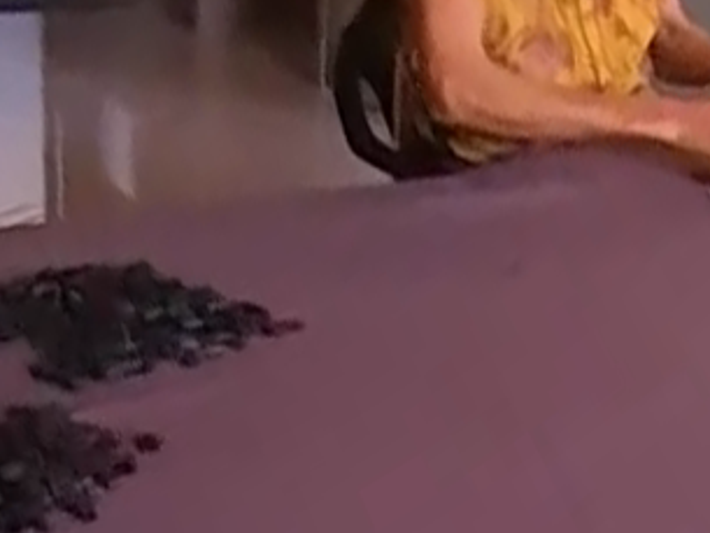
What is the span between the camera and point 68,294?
3.806ft

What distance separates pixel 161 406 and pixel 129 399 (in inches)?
0.84

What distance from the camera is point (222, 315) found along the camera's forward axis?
3.840 ft

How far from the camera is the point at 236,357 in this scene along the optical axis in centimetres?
108.9

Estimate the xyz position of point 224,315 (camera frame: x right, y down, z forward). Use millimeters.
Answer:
(-97, 37, 1170)

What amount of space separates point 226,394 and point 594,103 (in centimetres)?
75.9

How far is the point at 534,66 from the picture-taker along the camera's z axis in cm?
173.8

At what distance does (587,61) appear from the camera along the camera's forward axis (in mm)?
1795

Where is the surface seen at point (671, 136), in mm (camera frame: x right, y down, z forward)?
(335, -138, 1644)

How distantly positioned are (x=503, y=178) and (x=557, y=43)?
0.783 feet

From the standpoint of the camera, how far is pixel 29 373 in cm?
110.1

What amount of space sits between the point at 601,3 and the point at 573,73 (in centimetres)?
9.4

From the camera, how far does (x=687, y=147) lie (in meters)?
1.617

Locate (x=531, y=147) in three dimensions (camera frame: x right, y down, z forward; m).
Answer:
(0.185, -0.124, 1.626)

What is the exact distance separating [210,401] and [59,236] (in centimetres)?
39.5

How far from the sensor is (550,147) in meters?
1.623

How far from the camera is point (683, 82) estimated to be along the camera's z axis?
184.5 cm
